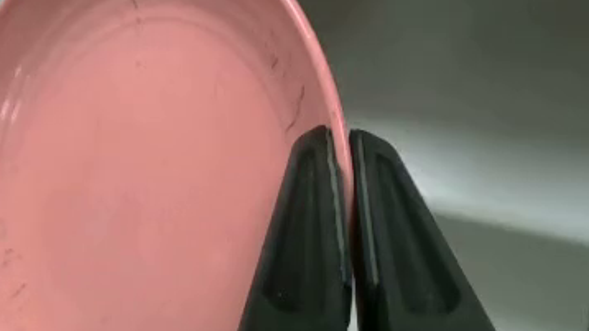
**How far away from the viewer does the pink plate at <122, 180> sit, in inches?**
6.7 inches

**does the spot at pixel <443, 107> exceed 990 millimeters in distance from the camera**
no

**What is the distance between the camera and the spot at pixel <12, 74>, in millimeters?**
190 millimeters

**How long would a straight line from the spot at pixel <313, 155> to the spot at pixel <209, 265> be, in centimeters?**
5.9 centimeters

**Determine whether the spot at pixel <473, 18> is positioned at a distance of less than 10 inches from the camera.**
no

